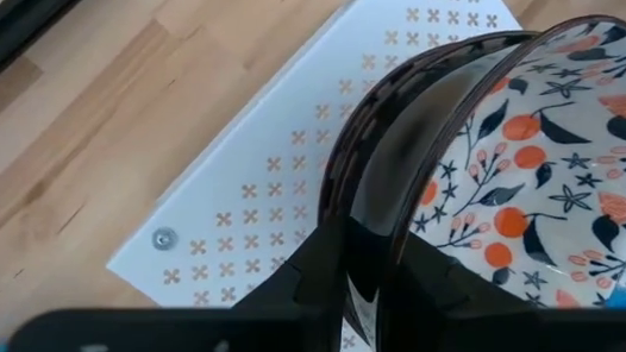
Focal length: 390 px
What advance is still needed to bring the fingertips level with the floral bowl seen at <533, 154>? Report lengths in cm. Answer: That'd be 5.0 cm.
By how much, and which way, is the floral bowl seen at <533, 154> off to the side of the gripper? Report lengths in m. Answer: 0.073 m right, roughly.
